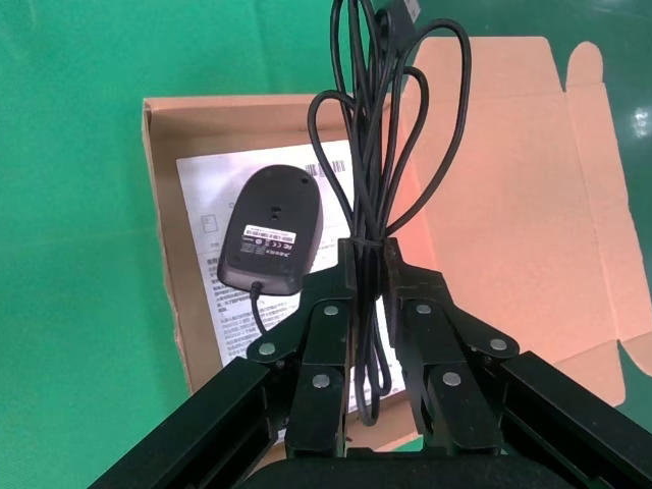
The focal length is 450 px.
**Question:** What depth does the camera see the spot at (x=305, y=437) at? Measure in cm.
**Answer:** Measured from the camera, the spot at (x=305, y=437) is 7.5 centimeters away.

**Question:** Find the depth of the spot at (x=26, y=125). Measure in cm.
**Answer:** The depth of the spot at (x=26, y=125) is 28.6 centimeters.

**Question:** Could you work out the distance between the spot at (x=6, y=296) and the spot at (x=26, y=125)? Measure in cm.
**Answer:** A straight line from the spot at (x=6, y=296) to the spot at (x=26, y=125) would be 10.8 centimeters long.

**Question:** The spot at (x=83, y=75) is further than the spot at (x=484, y=423) by how much? Measure in cm.
**Answer:** The difference in camera distance, the spot at (x=83, y=75) minus the spot at (x=484, y=423), is 22.8 centimeters.

**Question:** Report the depth value at the spot at (x=6, y=296). Measure in cm.
**Answer:** From the viewpoint of this photo, the spot at (x=6, y=296) is 26.8 centimeters away.

**Question:** Need depth of the spot at (x=37, y=35) from the camera. Measure in cm.
**Answer:** Relative to the camera, the spot at (x=37, y=35) sits at a depth of 29.6 centimeters.

